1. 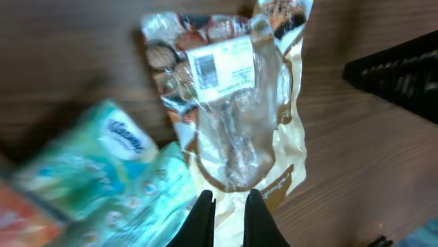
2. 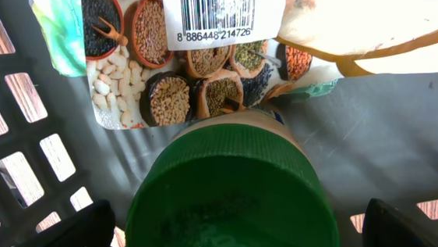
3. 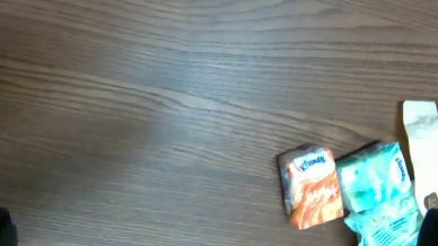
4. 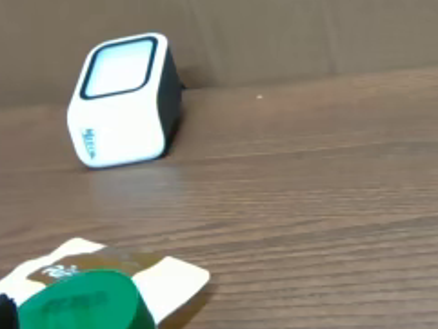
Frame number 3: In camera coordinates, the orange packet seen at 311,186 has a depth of 37.2 cm.
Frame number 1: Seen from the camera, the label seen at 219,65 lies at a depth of 16.7 cm.
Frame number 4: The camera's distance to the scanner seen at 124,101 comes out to 57.0 cm.
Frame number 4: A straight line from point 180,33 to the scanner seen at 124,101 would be 16.5 cm long.
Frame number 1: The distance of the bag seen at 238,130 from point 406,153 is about 41.2 cm.
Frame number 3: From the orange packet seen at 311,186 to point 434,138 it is 15.5 cm.
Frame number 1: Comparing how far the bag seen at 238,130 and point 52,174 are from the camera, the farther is the bag seen at 238,130.
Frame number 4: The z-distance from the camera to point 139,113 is 56.5 cm.
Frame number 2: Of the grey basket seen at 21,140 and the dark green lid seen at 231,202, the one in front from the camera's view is the dark green lid.
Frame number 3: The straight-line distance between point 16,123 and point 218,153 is 19.4 cm.
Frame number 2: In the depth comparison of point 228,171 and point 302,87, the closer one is point 228,171.
